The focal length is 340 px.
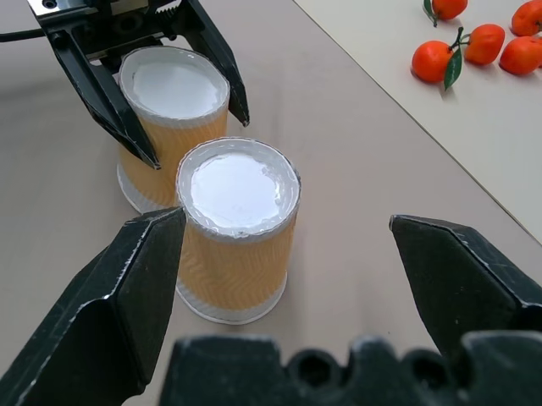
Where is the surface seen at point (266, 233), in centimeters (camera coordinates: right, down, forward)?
(-0.1, 1.2, 13.6)

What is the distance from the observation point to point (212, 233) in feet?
0.434

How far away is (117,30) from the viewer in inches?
7.28

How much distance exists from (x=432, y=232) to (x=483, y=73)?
15.56 inches

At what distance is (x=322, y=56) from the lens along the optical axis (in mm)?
361

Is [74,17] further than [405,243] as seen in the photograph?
Yes

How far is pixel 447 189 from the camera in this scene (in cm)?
27.3

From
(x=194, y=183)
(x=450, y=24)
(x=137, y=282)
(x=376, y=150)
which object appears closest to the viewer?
(x=137, y=282)

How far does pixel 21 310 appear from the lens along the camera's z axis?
0.576 feet

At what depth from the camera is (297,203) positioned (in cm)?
14.6

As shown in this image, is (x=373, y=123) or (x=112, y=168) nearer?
(x=112, y=168)

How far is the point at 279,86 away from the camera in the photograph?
0.318 meters

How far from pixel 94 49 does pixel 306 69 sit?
21.5 centimetres

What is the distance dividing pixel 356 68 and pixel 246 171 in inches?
10.31

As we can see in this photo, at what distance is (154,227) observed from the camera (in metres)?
0.076

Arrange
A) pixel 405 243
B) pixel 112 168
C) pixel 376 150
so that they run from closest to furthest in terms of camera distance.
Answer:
pixel 405 243, pixel 112 168, pixel 376 150

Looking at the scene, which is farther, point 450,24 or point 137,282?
point 450,24

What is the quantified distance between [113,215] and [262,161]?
0.116 m

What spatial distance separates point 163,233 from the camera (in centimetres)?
8.0

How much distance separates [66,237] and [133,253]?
0.166 m

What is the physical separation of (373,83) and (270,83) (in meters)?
0.110

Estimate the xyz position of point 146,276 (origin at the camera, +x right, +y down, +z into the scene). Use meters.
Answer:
(-0.025, 0.015, 0.069)

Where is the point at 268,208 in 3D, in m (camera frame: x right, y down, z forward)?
(0.000, 0.002, 0.142)
